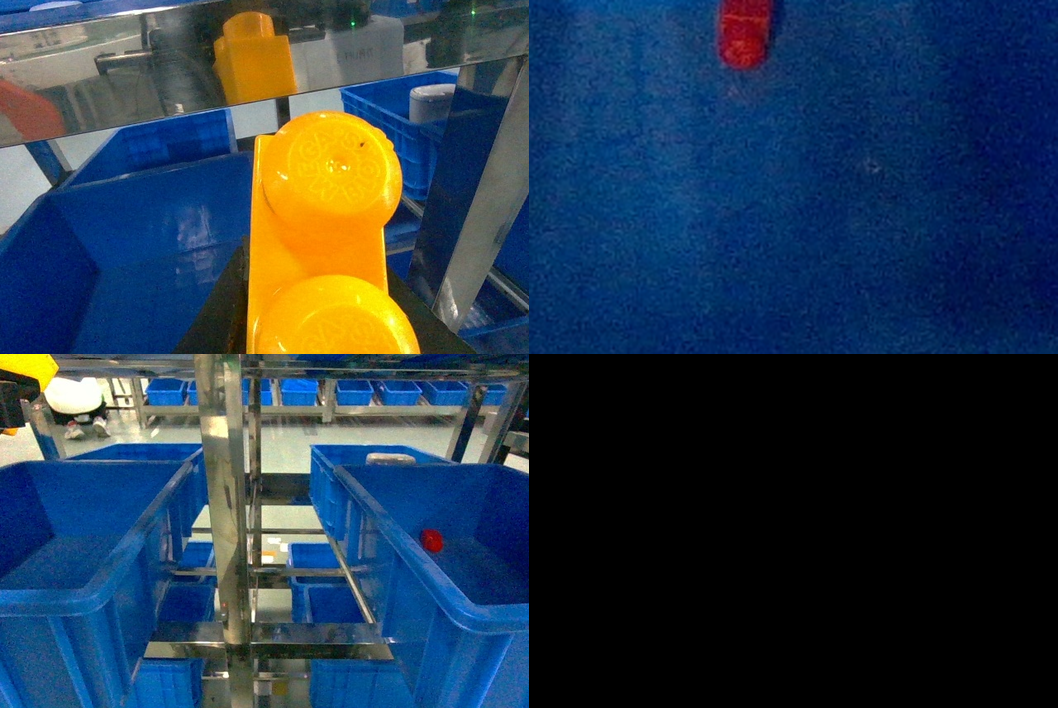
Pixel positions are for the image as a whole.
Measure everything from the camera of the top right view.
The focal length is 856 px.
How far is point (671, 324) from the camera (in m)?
0.401
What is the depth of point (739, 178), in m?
0.474
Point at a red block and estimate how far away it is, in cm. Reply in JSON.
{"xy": [744, 22], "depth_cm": 53.9}
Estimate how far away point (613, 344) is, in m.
0.392
